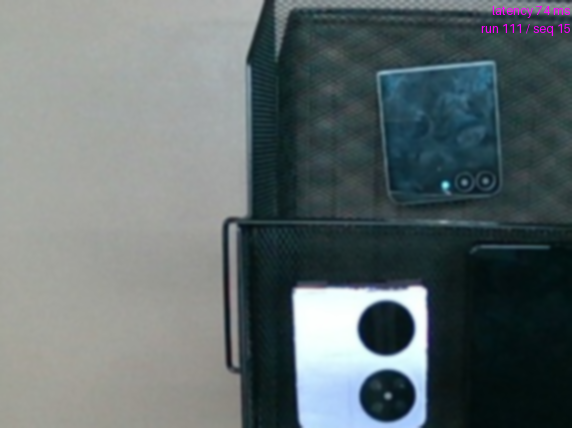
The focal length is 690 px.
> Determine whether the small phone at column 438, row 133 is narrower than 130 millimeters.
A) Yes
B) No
A)
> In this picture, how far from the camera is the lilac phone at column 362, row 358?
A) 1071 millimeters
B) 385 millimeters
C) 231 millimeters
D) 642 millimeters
B)
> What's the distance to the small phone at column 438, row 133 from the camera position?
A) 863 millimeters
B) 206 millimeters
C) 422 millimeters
C)
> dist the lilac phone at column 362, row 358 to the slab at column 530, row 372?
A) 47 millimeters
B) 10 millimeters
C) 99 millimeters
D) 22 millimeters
C)
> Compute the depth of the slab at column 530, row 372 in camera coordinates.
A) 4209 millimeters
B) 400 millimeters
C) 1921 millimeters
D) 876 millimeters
B)
